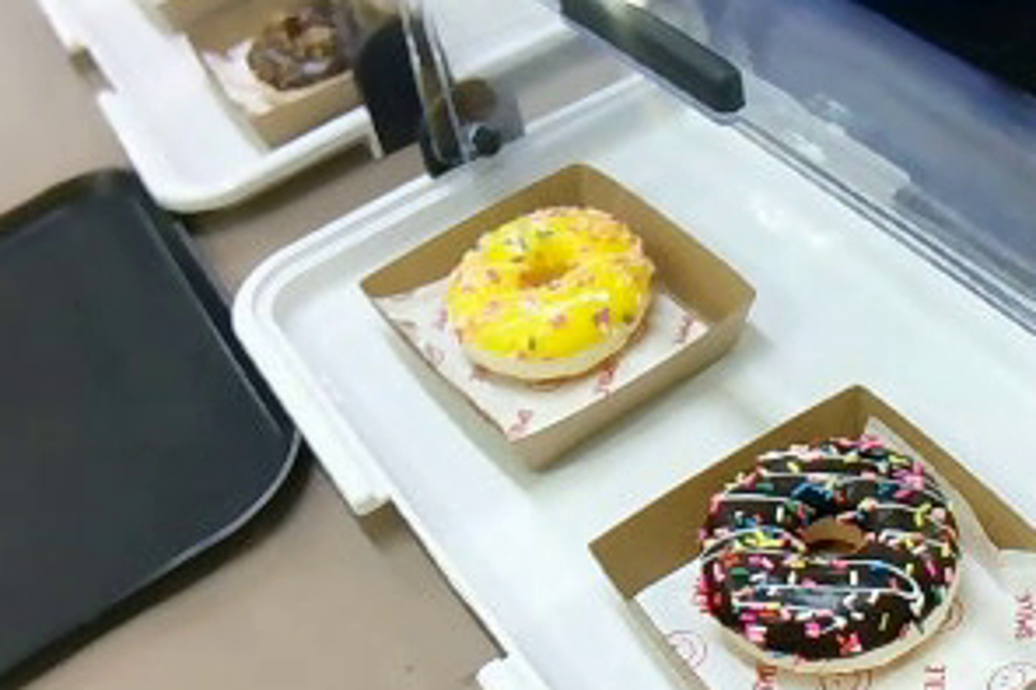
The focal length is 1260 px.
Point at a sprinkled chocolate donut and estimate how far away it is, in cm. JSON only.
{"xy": [827, 544], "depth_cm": 44.1}
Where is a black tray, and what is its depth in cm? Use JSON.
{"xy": [36, 429], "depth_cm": 58.2}
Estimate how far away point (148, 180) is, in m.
0.680
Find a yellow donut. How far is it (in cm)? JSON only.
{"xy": [554, 288], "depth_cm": 55.5}
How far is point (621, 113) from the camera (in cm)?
68.4
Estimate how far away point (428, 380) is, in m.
0.566
